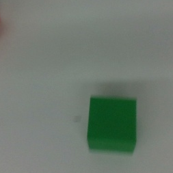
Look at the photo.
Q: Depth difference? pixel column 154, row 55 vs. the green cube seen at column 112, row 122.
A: Pixel column 154, row 55 is farther by 9.5 centimeters.
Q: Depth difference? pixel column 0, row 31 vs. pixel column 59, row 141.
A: Pixel column 0, row 31 is farther by 8.4 centimeters.
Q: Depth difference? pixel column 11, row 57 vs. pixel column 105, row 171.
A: Pixel column 11, row 57 is farther by 8.0 centimeters.
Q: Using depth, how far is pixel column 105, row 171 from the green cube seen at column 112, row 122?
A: About 6.6 centimeters apart.
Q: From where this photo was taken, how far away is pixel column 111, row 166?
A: 34.4 centimeters.
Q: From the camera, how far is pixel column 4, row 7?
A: 46.2 centimeters from the camera.
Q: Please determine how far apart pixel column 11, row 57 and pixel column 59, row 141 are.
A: 14.2 centimeters or so.
